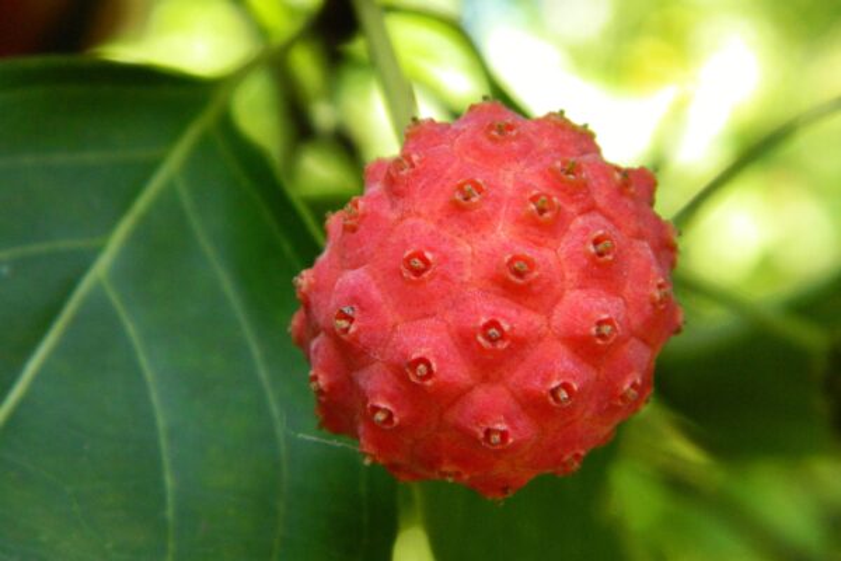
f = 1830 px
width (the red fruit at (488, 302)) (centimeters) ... 2.4
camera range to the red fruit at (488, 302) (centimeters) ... 11.3
